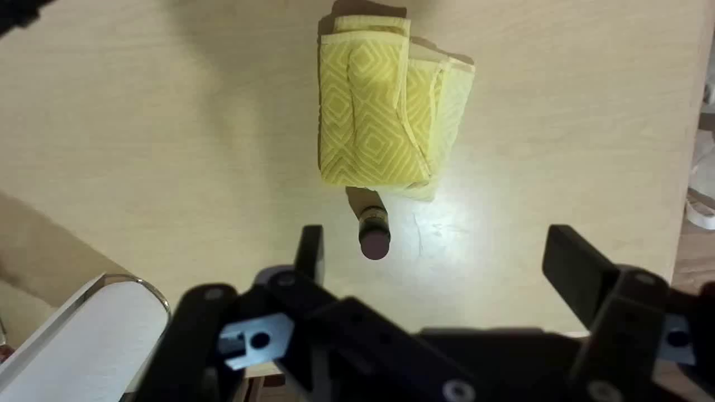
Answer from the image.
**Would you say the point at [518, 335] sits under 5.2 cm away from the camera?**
no

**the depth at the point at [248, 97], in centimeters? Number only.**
57.8

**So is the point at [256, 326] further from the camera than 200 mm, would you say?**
no

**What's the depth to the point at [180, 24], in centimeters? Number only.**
53.9

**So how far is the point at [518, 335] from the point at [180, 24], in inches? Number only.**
23.0

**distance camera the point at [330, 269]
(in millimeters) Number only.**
695

